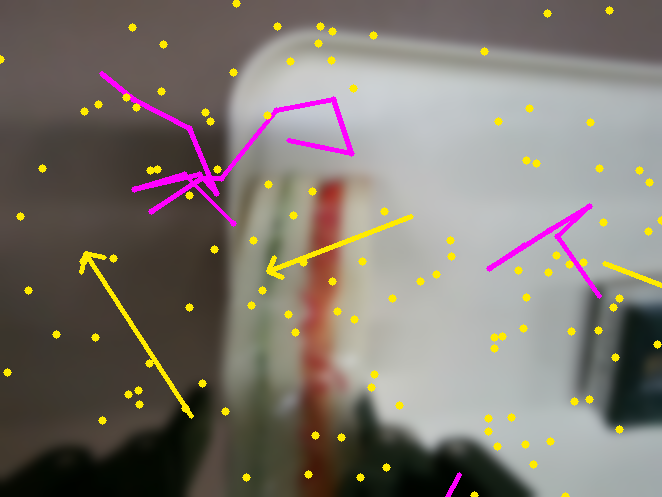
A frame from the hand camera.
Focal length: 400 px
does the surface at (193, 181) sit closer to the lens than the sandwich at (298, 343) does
nope

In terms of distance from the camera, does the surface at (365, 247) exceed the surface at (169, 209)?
nope

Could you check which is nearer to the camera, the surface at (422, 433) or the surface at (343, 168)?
the surface at (343, 168)

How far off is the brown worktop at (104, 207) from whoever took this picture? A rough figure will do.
7 inches

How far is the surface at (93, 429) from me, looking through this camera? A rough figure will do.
8 inches

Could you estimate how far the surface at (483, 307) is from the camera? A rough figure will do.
8 inches

